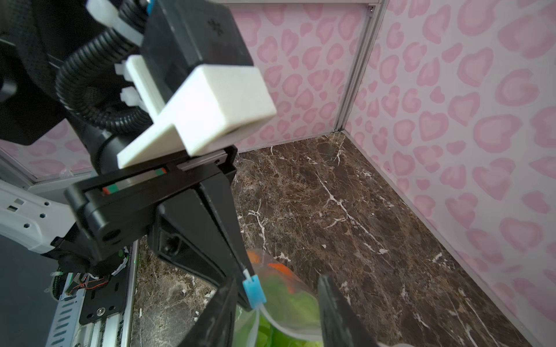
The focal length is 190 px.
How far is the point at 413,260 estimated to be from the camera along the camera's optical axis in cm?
46.1

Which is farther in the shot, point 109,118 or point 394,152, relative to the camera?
point 394,152

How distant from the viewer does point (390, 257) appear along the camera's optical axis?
464 mm

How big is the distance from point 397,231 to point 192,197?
552 millimetres

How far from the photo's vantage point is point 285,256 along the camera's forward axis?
453mm

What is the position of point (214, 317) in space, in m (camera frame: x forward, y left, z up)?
(0.067, 0.021, -0.046)

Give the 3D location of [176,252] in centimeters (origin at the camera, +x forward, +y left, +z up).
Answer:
(13.6, 7.0, -5.2)

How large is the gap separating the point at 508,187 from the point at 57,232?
0.80 m

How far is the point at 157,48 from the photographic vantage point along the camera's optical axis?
0.07 metres

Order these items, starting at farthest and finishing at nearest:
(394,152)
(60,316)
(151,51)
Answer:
(394,152) → (60,316) → (151,51)

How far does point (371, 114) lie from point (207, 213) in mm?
699

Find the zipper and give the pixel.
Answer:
[283,330]

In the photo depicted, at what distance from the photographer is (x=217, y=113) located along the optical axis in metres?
0.06

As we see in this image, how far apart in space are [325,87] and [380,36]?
200 millimetres

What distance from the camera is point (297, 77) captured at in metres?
0.64

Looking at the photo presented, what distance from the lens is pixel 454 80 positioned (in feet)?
1.43

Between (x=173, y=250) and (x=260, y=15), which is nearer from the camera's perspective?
(x=173, y=250)

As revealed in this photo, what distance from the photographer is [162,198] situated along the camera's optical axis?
0.343 feet
